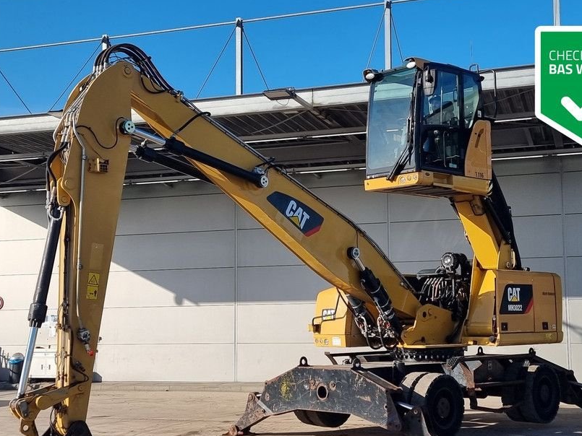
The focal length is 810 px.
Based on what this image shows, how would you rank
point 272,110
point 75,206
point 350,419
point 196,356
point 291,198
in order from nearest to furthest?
1. point 75,206
2. point 291,198
3. point 350,419
4. point 272,110
5. point 196,356

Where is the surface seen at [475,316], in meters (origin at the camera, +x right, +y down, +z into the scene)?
(2.74, 1.47, 12.06)

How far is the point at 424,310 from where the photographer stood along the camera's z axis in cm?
1193

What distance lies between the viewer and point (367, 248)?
38.6 ft

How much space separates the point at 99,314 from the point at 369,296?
14.0ft

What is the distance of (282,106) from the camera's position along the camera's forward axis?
54.3ft

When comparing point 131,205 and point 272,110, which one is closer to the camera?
point 272,110

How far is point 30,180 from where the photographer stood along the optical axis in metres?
22.9

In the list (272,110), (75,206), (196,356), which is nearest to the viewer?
(75,206)

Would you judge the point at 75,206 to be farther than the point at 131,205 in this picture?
No

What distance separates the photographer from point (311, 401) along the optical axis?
35.8 ft

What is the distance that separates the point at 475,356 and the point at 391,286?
5.38 ft

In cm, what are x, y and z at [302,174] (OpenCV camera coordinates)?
(30, -112, 2089)

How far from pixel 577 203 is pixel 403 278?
26.5 ft

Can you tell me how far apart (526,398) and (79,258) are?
7311mm

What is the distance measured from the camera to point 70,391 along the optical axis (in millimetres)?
8420

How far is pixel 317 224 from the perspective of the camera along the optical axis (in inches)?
442

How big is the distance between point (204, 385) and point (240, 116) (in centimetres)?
700

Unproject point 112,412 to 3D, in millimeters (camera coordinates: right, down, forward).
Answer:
(-3446, 3760, 15587)

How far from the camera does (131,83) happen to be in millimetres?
9825

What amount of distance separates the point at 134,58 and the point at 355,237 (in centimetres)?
397

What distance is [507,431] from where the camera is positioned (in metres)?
12.3

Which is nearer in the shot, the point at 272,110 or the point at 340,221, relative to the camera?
the point at 340,221
